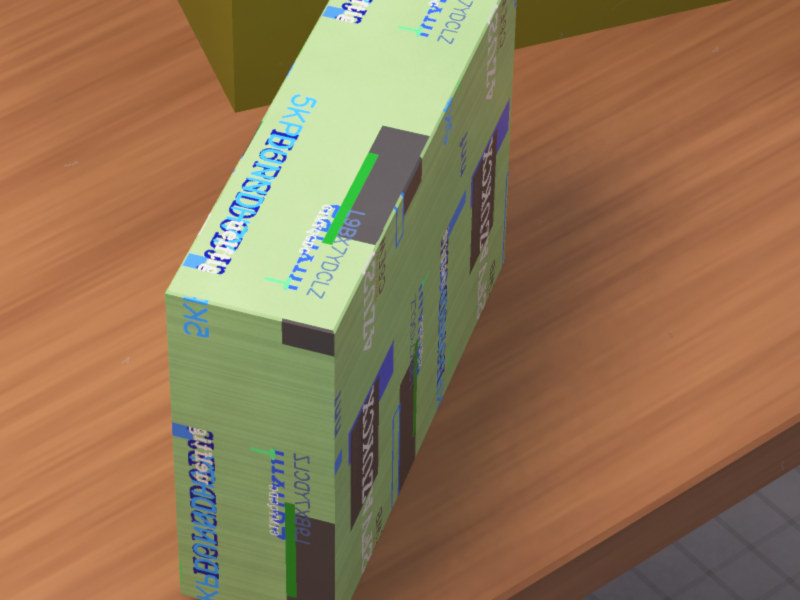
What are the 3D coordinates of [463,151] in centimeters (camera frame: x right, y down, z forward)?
(2.3, -5.3, 115.5)

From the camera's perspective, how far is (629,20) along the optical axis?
1.38 m

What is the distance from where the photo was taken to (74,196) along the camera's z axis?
129.9 centimetres

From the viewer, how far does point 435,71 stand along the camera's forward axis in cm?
112.7

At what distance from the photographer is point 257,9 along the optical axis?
1305 mm

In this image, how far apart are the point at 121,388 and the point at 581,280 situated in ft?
0.61

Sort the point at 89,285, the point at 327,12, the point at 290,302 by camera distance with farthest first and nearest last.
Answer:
the point at 89,285 → the point at 327,12 → the point at 290,302

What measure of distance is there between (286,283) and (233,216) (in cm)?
3.7

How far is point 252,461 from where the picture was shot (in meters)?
1.09

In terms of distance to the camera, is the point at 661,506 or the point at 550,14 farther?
the point at 550,14

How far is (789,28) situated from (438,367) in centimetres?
27.7

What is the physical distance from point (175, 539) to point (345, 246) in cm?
16.0

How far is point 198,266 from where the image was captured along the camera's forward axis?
105.3 centimetres

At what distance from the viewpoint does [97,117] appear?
1.33m

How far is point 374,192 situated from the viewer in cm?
108.0

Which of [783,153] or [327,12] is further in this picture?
[783,153]

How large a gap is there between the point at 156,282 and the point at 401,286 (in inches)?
7.14

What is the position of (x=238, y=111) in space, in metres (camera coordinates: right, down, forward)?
(-0.067, -0.078, 1.338)

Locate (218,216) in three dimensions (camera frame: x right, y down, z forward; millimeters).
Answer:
(-60, -28, 1071)

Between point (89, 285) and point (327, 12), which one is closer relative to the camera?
point (327, 12)

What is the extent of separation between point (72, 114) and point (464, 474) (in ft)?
0.84

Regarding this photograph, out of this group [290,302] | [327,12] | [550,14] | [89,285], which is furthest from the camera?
[550,14]

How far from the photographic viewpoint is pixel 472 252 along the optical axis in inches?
47.63
